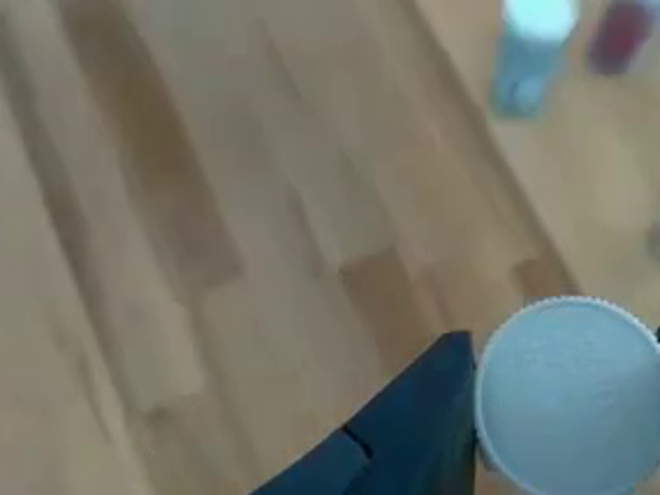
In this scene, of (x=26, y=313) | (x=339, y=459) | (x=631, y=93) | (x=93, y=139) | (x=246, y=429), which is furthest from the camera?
(x=93, y=139)

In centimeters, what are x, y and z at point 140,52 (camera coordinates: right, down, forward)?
(-11.5, -12.3, 50.6)

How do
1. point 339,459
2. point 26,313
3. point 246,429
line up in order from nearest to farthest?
point 339,459 → point 246,429 → point 26,313

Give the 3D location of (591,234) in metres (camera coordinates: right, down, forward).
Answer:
(0.105, -0.005, 0.290)

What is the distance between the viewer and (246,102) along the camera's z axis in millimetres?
490

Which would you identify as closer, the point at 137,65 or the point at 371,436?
the point at 371,436

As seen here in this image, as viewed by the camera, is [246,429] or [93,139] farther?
[93,139]

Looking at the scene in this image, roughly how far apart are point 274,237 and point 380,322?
0.266ft

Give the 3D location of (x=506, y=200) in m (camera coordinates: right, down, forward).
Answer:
(0.109, -0.029, 0.456)

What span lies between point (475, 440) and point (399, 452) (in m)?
0.03

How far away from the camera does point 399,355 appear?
0.43m

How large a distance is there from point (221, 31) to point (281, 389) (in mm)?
236

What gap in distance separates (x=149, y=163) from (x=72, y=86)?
2.82 inches

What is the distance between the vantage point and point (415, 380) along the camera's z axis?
0.09 meters

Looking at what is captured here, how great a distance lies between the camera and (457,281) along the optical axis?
0.44 meters

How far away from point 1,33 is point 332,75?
204 mm

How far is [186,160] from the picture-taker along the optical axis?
1.571ft

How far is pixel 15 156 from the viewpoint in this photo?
48.7 cm

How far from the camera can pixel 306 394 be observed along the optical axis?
0.43 meters

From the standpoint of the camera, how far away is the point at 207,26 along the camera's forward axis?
0.51 metres

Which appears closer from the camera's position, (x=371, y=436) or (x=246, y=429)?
(x=371, y=436)

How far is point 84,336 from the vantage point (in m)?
0.45

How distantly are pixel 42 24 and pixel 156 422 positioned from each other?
0.26 metres
